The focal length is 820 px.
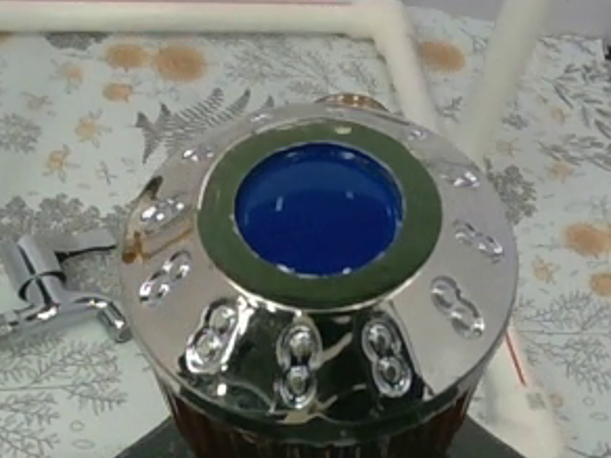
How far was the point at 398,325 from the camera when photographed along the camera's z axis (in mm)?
72

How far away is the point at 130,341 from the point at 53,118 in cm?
18.9

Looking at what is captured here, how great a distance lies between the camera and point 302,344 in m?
0.072

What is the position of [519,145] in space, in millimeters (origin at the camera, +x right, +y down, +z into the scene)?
(166, -64, 632)

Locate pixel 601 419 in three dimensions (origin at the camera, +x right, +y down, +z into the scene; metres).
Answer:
(0.182, 0.117, 0.490)

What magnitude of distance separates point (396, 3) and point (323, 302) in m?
0.667

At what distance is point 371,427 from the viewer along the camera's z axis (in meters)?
0.071

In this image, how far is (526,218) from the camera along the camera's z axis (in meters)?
0.585

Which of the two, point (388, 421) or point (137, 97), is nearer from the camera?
point (388, 421)

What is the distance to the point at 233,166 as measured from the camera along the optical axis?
0.277ft

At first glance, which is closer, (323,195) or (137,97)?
(323,195)

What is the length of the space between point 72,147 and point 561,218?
1.141 feet

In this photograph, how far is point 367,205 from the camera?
0.081 m

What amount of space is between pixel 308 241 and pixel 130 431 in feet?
1.284

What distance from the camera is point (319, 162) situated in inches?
3.31

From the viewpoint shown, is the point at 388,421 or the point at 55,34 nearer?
the point at 388,421

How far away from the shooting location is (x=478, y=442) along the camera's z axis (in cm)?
9.9

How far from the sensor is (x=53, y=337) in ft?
1.546

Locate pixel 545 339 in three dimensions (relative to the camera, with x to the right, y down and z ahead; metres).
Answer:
(0.155, 0.072, 0.521)
